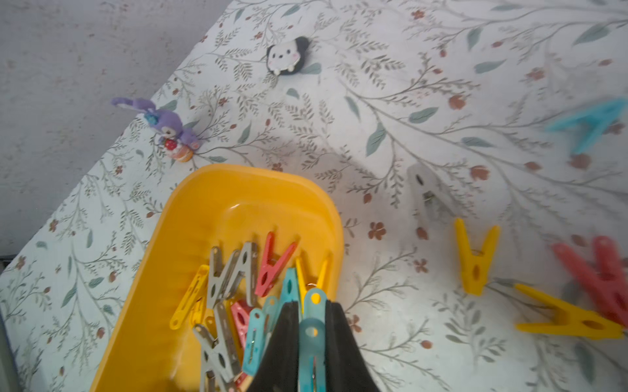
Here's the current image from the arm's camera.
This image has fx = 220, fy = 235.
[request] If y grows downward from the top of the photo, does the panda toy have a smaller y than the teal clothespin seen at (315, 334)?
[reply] yes
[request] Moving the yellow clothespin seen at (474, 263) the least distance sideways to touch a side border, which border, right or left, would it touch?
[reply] right
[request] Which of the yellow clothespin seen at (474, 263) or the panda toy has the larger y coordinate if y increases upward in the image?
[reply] the panda toy
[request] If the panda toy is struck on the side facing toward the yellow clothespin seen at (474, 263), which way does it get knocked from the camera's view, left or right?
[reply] left
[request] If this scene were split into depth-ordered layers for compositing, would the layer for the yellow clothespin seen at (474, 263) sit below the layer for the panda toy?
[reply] no
